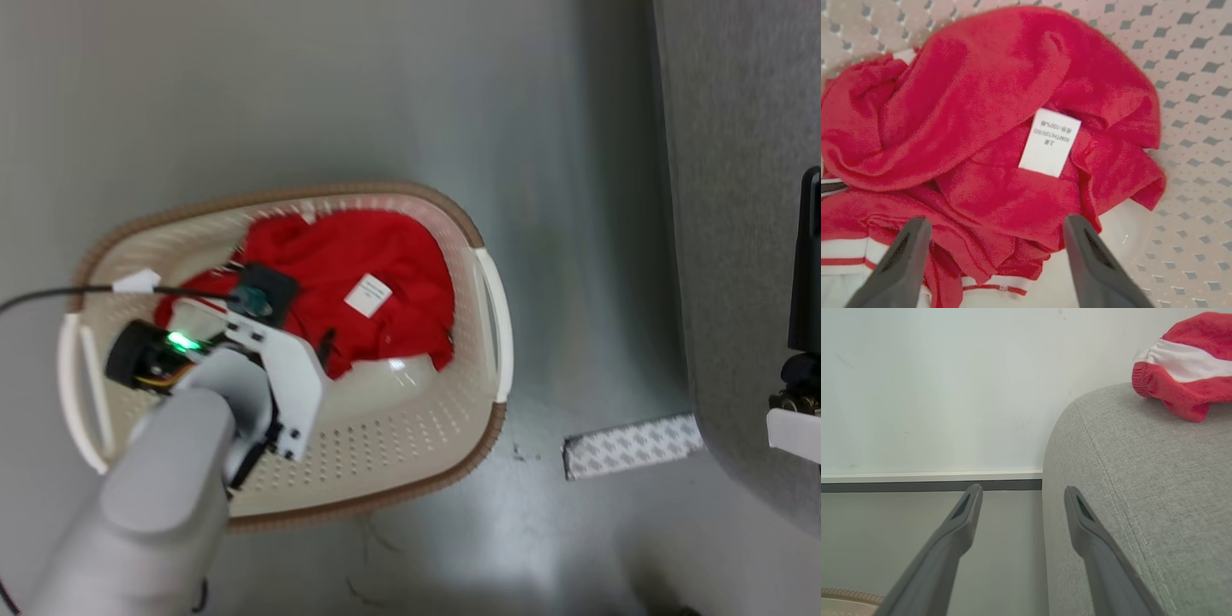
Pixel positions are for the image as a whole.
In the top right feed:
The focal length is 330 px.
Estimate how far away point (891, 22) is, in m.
0.140
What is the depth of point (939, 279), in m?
0.186
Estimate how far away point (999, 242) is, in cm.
18.1
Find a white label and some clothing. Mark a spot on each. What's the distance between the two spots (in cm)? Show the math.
White label: pixel (1049, 141), depth ≈ 17.5 cm
Clothing: pixel (977, 96), depth ≈ 15.8 cm
Offset in the image plane ≈ 4.2 cm
Depth offset = 17.5 - 15.8 = 1.7 cm
Distance = sqrt(offset in the image plane^2 + depth offset^2) = sqrt(4.2^2 + 1.7^2) = 4.5 cm
